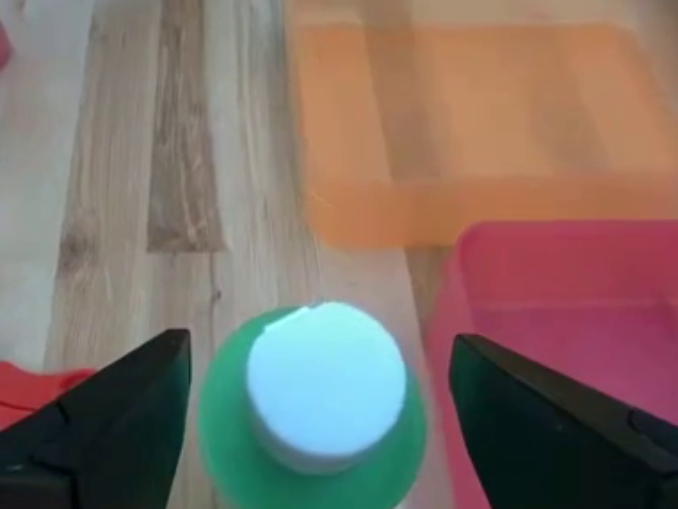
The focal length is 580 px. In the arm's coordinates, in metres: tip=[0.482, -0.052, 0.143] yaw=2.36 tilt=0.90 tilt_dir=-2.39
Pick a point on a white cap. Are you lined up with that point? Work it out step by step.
White cap: pixel (319, 387)
Spot straight below the gripper: (326, 356)
Gap right in the picture ≈ -0.003 m
Gap up in the picture ≈ -0.010 m
Picture right, in the arm's axes = (cos(yaw), sin(yaw)) = (cos(2.36), sin(2.36)) = (-0.710, 0.704)
Picture up, in the arm's axes = (-sin(yaw), cos(yaw)) = (-0.704, -0.710)
Move = gap right × picture right + gap up × picture up = -0.003 × (-0.710, 0.704) + (-0.010) × (-0.704, -0.710) = (0.009, 0.005) m
Target = tip + move = (0.482, -0.052) + (0.009, 0.005) = (0.491, -0.047) m
Length of the move = √(0.009² + 0.005²) = 0.010 m
Lined up (within 0.02 m)? 0.010 < 0.02, so yes
